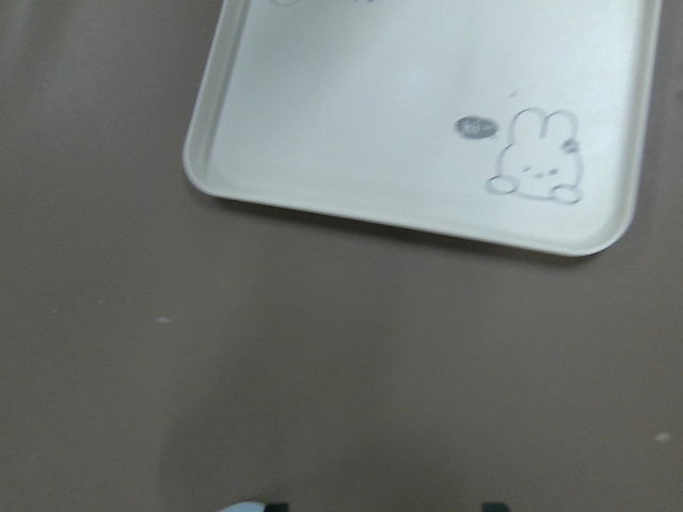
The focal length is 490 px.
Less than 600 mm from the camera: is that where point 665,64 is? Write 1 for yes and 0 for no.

1

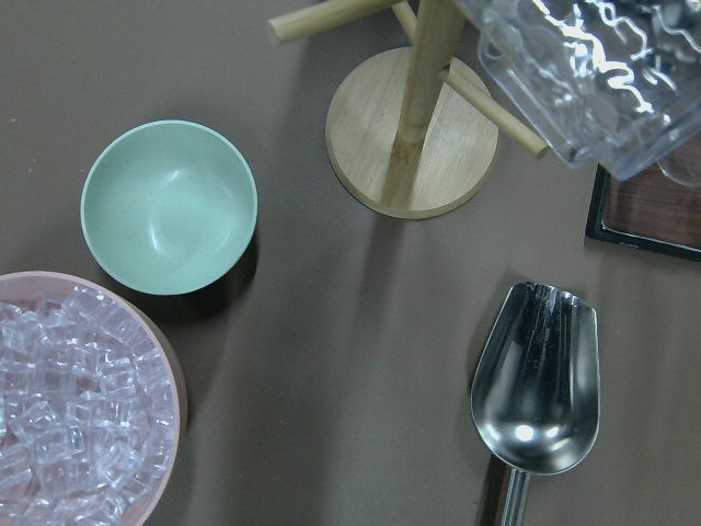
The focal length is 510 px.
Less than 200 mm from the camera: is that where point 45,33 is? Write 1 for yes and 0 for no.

0

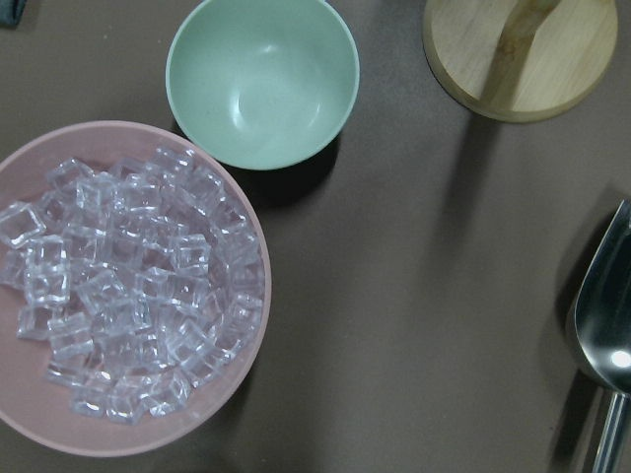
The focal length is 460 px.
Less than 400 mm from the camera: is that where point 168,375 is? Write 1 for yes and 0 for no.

1

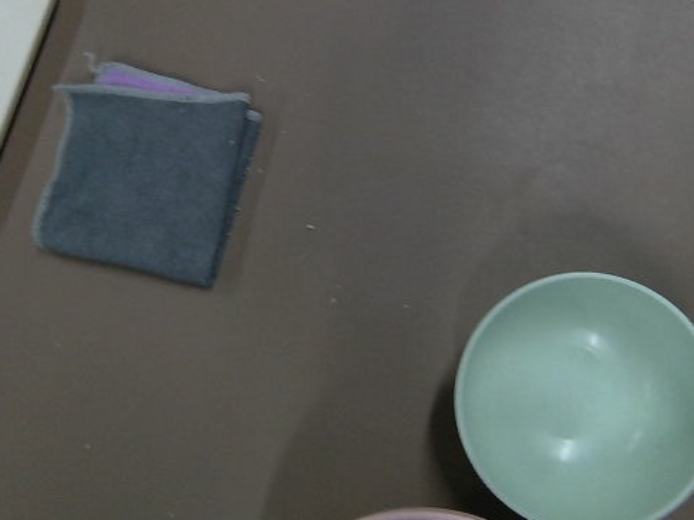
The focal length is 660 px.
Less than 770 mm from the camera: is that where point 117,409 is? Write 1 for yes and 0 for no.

1

